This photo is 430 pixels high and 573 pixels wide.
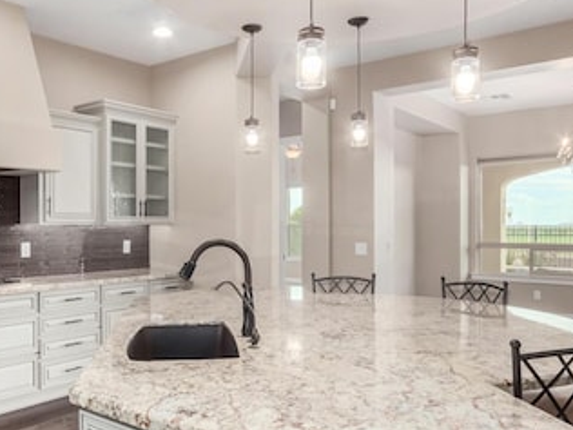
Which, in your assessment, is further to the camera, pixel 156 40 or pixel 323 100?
pixel 323 100

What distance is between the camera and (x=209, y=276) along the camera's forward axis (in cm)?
481

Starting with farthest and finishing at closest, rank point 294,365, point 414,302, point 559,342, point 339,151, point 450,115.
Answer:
point 450,115 → point 339,151 → point 414,302 → point 559,342 → point 294,365

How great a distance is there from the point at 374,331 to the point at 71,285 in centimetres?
253

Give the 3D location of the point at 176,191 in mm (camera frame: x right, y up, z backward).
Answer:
(-1013, 214, -5074)

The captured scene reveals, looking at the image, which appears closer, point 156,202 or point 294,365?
point 294,365

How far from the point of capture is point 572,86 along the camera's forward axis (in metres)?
6.63

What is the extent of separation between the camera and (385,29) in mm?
3019

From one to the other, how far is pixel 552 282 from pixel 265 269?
4925 mm

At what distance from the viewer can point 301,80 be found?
83.6 inches

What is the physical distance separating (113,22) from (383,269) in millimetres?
3167

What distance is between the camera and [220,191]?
4.79 m

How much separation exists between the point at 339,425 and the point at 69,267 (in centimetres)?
394

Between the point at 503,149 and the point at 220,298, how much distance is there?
616 cm

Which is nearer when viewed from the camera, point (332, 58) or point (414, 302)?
point (414, 302)

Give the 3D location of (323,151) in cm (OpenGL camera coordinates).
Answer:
(34, 61, -547)

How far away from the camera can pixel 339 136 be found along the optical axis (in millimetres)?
5399

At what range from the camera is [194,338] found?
220 centimetres

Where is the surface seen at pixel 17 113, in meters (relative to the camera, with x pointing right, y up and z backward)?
(-1.83, 0.69, -3.68)

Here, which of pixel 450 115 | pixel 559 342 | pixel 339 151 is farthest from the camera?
pixel 450 115

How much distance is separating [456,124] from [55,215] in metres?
5.64

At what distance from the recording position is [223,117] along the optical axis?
4756 millimetres

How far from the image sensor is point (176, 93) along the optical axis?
16.8ft
